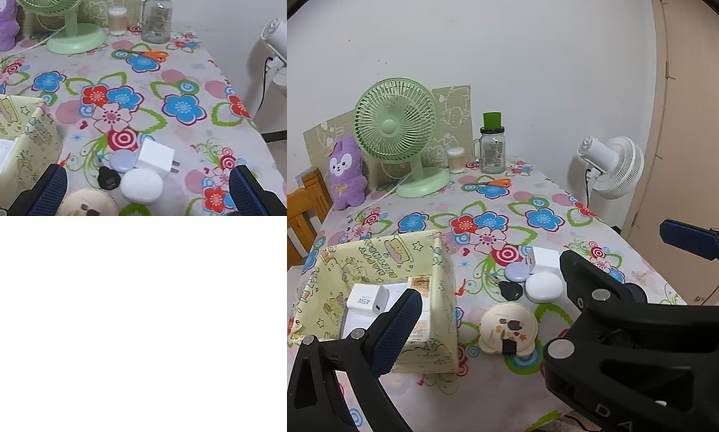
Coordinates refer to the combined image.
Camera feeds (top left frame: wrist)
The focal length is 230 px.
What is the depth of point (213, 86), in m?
0.470
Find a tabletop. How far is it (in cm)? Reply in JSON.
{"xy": [187, 81], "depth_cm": 47.9}
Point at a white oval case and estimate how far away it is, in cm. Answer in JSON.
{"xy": [142, 186], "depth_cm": 27.3}
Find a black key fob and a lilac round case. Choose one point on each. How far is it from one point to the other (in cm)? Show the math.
Black key fob: pixel (109, 179), depth: about 29.4 cm
Lilac round case: pixel (122, 162), depth: about 30.9 cm
Offset in the image plane: about 2.7 cm
Depth offset = 30.9 - 29.4 = 1.5 cm
Total distance = sqrt(offset in the image plane^2 + depth offset^2) = sqrt(2.7^2 + 1.5^2) = 3.1 cm
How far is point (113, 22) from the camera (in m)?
0.623
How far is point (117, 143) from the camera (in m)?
0.346
